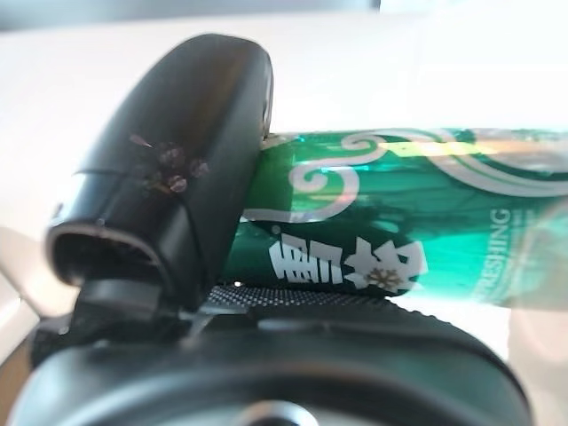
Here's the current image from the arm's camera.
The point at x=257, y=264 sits 8cm from the camera.
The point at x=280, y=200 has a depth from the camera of 8cm.
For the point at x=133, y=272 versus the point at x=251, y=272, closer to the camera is the point at x=133, y=272.
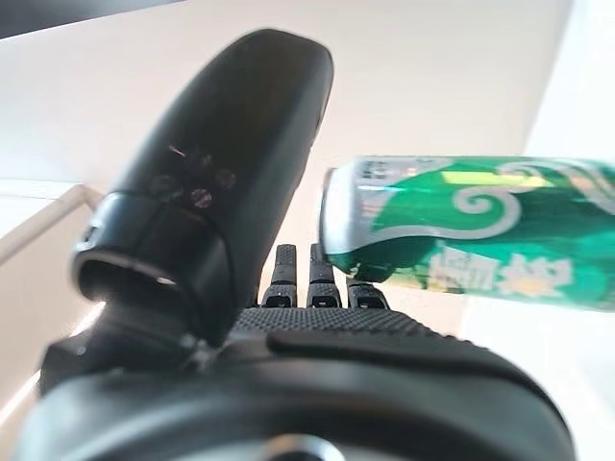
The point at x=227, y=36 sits 33cm from the camera.
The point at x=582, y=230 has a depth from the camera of 10cm.
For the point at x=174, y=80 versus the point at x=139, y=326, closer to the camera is the point at x=139, y=326.
